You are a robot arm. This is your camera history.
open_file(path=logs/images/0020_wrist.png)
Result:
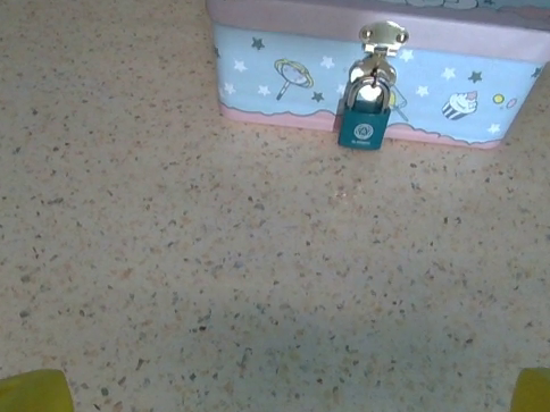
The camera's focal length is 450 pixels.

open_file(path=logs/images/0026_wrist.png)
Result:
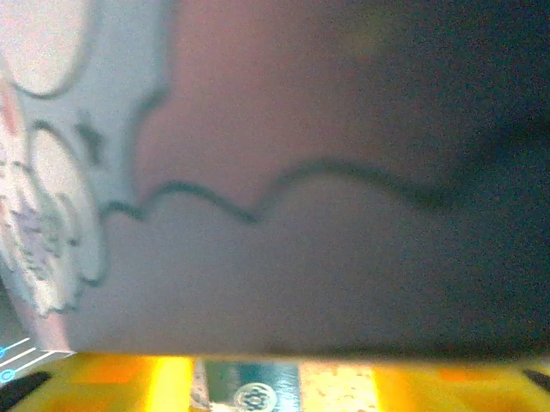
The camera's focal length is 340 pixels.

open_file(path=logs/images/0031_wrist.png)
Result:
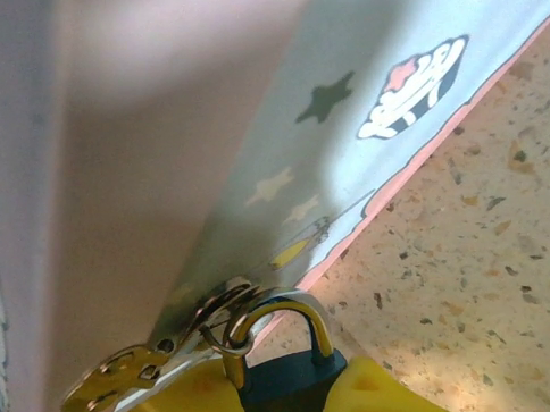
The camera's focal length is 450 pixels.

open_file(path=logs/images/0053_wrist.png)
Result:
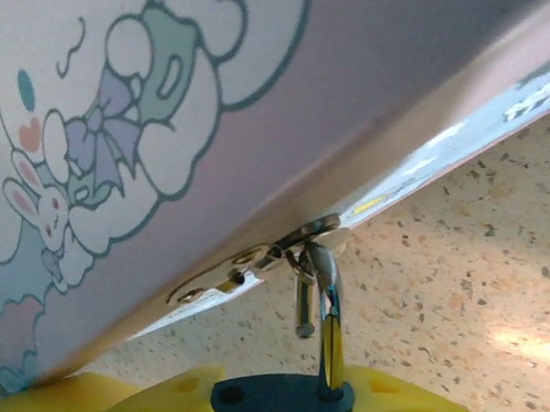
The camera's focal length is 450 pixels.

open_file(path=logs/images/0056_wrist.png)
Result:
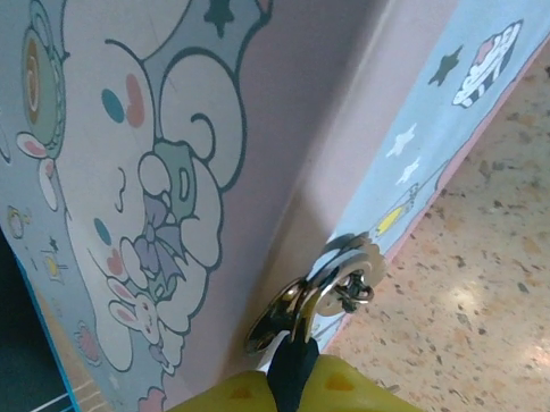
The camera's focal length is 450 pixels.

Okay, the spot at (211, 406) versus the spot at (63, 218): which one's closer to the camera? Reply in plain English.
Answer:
The spot at (211, 406) is closer.
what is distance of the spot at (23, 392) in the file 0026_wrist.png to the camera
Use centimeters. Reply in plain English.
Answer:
Maybe 5.8 centimeters.
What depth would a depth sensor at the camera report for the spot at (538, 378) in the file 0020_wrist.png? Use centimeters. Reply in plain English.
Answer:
It's 8.3 centimeters away.
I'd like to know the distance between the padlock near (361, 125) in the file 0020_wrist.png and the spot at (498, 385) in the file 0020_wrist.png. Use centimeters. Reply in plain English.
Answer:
The distance is about 14.5 centimeters.
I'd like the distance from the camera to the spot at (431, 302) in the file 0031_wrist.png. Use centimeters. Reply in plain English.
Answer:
Depth: 9.5 centimeters.
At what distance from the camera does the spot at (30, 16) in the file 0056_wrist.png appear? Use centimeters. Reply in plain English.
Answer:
Its depth is about 10.6 centimeters.
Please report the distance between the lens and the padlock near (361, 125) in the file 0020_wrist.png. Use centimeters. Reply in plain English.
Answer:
24.7 centimeters.
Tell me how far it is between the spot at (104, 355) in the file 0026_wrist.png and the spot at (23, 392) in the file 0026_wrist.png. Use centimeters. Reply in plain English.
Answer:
About 1.5 centimeters apart.
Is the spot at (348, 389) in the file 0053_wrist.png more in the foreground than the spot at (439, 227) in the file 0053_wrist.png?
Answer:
yes
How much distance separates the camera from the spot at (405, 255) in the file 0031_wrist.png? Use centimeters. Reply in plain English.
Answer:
Maybe 9.7 centimeters.
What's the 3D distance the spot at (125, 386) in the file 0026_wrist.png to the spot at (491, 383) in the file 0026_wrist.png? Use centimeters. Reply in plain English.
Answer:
Around 6.6 centimeters, point to point.
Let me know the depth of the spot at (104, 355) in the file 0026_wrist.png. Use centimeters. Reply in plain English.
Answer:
The spot at (104, 355) in the file 0026_wrist.png sits about 7.2 centimeters away.
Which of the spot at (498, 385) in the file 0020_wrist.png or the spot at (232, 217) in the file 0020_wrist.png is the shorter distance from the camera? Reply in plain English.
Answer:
Closer: the spot at (498, 385) in the file 0020_wrist.png
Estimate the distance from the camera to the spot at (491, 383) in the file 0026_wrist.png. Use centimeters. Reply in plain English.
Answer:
It's about 6.0 centimeters away.
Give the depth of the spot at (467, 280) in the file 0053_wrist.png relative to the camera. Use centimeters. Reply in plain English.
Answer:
The spot at (467, 280) in the file 0053_wrist.png sits about 12.5 centimeters away.
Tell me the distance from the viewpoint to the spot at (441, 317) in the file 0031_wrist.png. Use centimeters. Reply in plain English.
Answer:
About 9.5 centimeters.
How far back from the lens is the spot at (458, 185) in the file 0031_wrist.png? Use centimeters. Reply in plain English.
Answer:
Maybe 8.4 centimeters.
